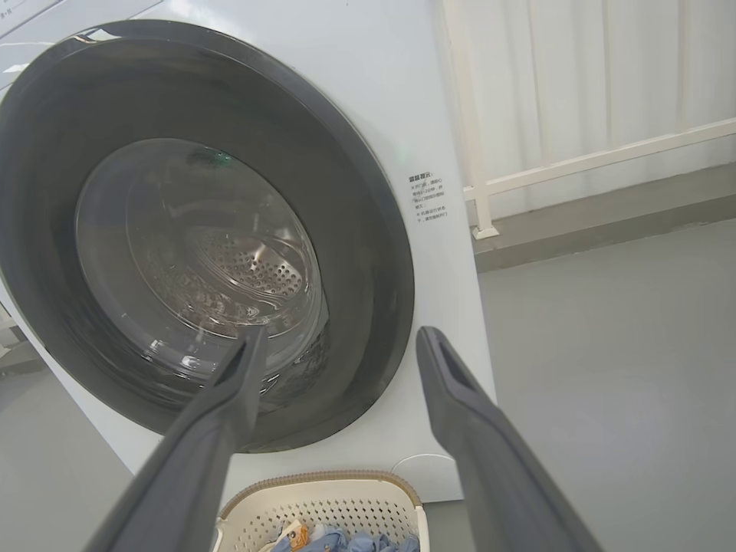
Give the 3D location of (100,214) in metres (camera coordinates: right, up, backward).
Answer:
(-0.308, 0.072, -0.410)

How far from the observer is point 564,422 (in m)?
0.680

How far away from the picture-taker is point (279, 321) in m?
0.482

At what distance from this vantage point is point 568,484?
1.883 ft

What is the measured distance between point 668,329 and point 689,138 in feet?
2.431

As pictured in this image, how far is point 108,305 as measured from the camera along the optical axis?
1.504 ft

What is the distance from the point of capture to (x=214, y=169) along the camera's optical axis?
381 mm

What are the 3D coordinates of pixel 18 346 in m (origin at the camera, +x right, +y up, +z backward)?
(-1.718, -0.338, -1.642)

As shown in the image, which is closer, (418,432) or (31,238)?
(31,238)

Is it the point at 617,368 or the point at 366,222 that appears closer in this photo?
the point at 366,222

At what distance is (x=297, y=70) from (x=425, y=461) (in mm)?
504

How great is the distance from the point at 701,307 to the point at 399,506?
80.4cm

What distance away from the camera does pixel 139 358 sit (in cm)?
47.6

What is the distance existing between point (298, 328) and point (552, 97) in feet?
3.881

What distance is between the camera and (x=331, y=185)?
335mm

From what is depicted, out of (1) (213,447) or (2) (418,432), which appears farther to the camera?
(2) (418,432)

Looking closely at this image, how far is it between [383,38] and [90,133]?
28.3cm

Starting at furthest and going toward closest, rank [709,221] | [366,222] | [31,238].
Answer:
[709,221]
[31,238]
[366,222]

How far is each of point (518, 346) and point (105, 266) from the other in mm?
834

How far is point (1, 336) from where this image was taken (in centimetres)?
161.3

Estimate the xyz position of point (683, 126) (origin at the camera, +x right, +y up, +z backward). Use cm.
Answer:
(94.9, 45.1, -122.6)

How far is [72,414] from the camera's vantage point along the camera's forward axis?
1.113m

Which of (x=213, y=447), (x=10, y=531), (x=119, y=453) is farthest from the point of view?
(x=10, y=531)
